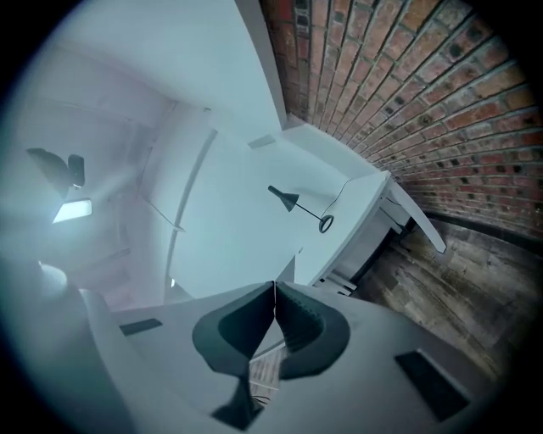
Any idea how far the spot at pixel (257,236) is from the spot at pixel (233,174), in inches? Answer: 24.2
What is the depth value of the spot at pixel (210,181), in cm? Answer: 117.0
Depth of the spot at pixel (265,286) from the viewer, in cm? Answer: 9.2
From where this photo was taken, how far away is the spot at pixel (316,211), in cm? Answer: 102.0
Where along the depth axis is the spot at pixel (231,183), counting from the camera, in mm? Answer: 1129
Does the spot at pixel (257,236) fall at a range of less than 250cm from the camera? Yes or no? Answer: yes
